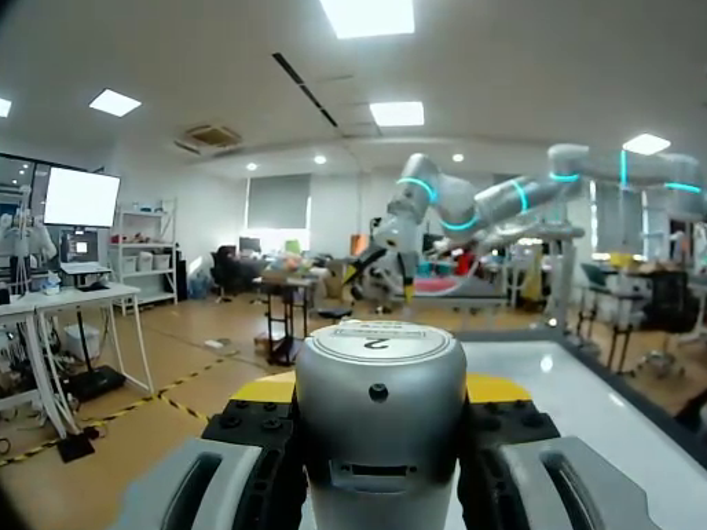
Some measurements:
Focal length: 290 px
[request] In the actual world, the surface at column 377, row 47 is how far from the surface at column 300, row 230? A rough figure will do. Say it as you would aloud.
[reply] twelve feet
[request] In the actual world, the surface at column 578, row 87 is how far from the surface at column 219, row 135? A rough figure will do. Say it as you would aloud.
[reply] fifteen feet
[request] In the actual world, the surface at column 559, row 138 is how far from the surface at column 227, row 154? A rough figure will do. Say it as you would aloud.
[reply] seventeen feet
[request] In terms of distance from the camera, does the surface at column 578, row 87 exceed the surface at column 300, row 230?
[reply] no
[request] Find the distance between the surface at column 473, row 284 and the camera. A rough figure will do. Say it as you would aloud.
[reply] seven feet
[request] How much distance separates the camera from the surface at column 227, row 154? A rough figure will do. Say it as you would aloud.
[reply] fifteen feet
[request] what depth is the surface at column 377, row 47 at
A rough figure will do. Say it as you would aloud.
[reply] six feet
